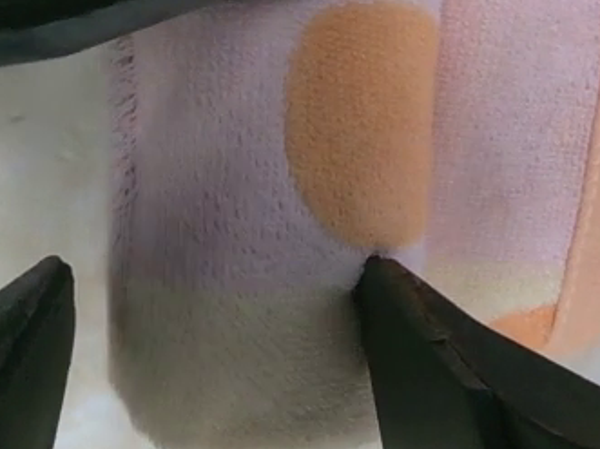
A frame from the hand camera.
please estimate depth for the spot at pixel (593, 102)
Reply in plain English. The spot at pixel (593, 102) sits about 16.2 cm away.
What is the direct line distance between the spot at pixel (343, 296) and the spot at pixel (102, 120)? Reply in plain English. About 6.0 cm, straight-line.
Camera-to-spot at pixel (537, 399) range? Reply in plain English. About 8.4 cm.
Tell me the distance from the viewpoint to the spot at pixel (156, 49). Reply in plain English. Somewhere near 12.8 cm.
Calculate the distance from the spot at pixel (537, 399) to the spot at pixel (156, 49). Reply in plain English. I get 8.1 cm.
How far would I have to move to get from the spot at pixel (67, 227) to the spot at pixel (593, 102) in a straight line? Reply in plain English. Best guess: 11.2 cm.
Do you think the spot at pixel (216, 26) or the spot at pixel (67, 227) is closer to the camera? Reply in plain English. The spot at pixel (216, 26) is nearer.
